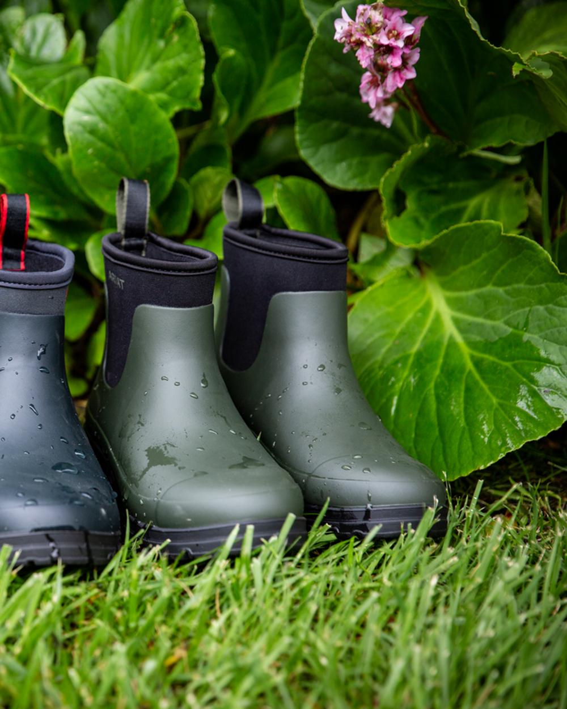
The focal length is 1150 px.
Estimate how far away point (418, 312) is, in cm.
85.9
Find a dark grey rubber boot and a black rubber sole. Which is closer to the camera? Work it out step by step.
Dark grey rubber boot: at (177, 401), depth ≈ 71.5 cm
Black rubber sole: at (216, 536), depth ≈ 64.9 cm
Comparison: 64.9 < 71.5
Closer: black rubber sole
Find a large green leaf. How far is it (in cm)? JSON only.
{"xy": [448, 192], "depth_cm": 91.9}
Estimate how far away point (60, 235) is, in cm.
98.9
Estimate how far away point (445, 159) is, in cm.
91.2
